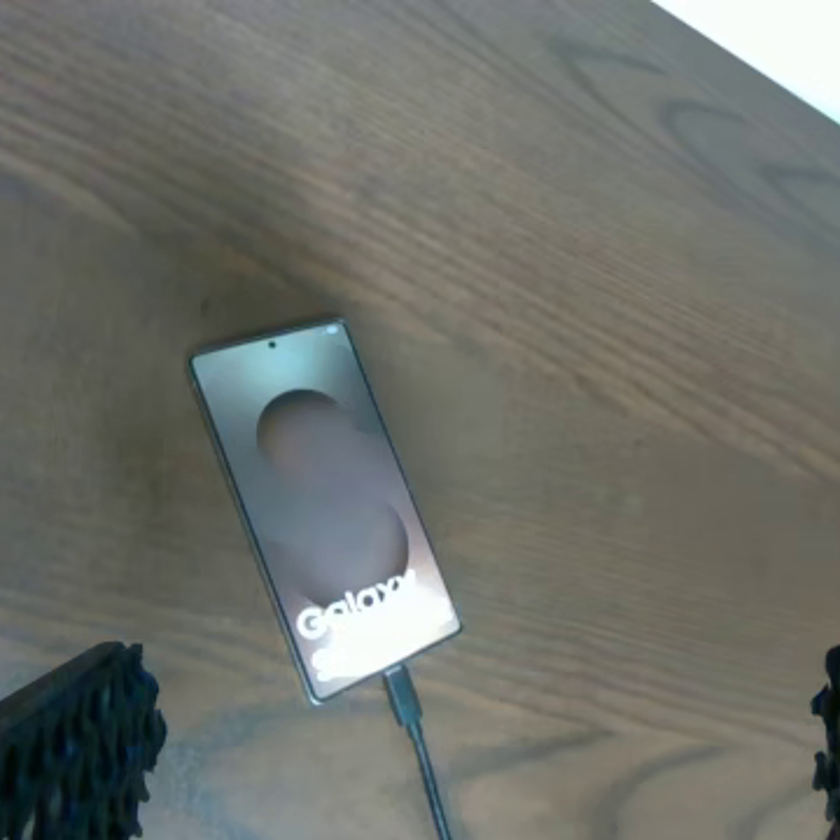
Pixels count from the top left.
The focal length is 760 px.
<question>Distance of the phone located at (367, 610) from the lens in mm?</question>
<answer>It's roughly 338 millimetres from the lens.</answer>
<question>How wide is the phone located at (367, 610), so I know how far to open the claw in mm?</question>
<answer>Best guess: 75 millimetres.</answer>
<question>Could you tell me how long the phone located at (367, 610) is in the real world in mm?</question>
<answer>It comes to about 159 millimetres.</answer>
